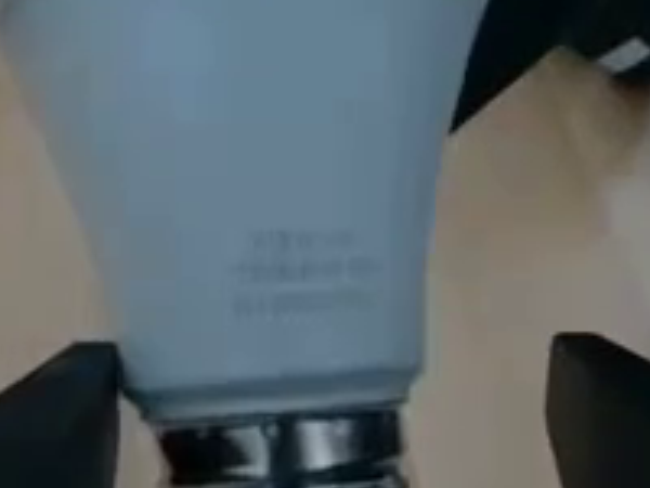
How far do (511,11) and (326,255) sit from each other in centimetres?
5.8

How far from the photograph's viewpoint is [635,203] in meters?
0.475

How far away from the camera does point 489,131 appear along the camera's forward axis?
456mm

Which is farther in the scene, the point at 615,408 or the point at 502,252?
the point at 502,252

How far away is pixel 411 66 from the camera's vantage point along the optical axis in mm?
99

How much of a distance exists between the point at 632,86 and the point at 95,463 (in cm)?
49.8

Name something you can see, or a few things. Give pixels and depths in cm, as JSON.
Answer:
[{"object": "white frosted lightbulb", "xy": [245, 92], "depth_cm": 9.6}]

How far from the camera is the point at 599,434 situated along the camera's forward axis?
96mm

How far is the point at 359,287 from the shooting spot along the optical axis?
0.329ft

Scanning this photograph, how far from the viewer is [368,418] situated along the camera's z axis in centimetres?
10.3

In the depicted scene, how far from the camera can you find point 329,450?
101 mm

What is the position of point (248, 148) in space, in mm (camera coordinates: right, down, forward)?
(-7, -9, 97)

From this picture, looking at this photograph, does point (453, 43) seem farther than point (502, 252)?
No

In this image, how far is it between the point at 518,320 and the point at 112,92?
30.1 centimetres

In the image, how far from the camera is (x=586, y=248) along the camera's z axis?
17.05 inches

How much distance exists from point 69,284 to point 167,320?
204 mm

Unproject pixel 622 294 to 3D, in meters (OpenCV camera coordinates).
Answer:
(0.115, 0.019, 0.424)
